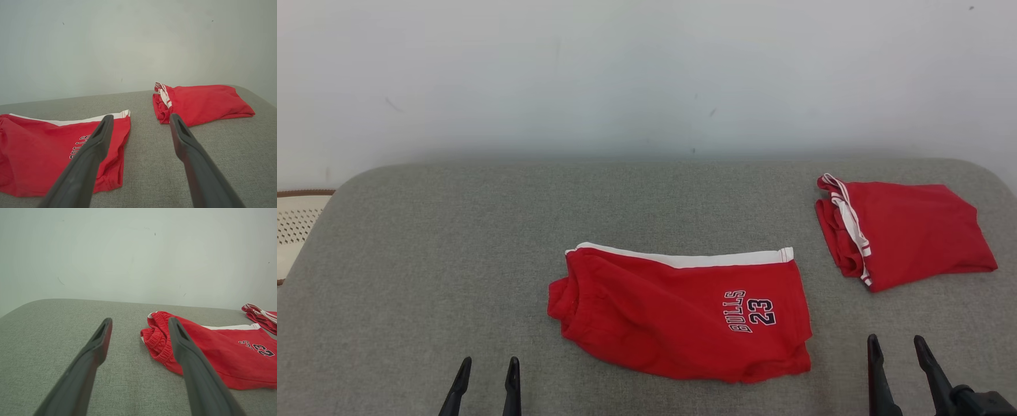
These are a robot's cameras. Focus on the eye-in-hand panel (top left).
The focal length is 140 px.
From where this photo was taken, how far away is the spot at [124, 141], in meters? About 0.251 m from the camera.
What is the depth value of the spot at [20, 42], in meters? About 0.559 m.
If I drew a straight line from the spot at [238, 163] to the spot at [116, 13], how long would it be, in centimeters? roughly 55.0 cm
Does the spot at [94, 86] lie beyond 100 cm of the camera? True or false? False
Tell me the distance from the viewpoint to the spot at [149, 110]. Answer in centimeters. Roughly 34.3 cm.
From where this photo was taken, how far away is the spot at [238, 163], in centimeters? 20.5 cm.
